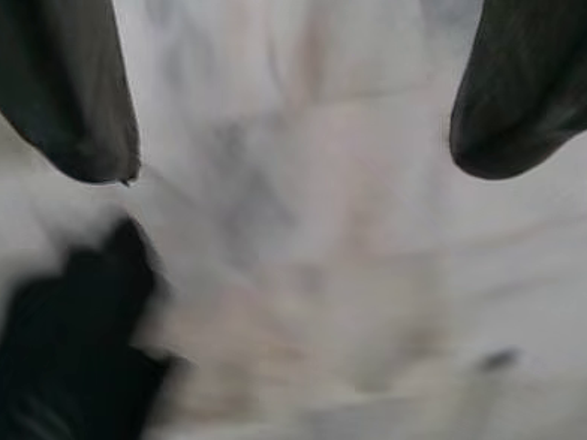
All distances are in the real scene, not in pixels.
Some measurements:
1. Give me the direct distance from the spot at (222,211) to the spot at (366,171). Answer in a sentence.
Between the spot at (222,211) and the spot at (366,171), the distance is 23.2 cm.
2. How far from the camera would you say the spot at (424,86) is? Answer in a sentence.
The spot at (424,86) is at a depth of 82.2 cm.
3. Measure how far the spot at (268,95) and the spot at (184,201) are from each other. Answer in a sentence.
The actual distance between the spot at (268,95) and the spot at (184,201) is close to 22.0 cm.
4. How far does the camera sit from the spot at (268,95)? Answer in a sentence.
The camera sees the spot at (268,95) at a depth of 84.0 cm.
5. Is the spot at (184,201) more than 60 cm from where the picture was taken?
Yes.
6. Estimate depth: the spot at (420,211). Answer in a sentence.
The depth of the spot at (420,211) is 90.3 cm.
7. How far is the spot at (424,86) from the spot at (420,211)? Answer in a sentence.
The straight-line distance between the spot at (424,86) and the spot at (420,211) is 18.8 cm.
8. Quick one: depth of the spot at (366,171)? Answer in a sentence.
Along the camera's viewing axis, the spot at (366,171) is 88.1 cm out.
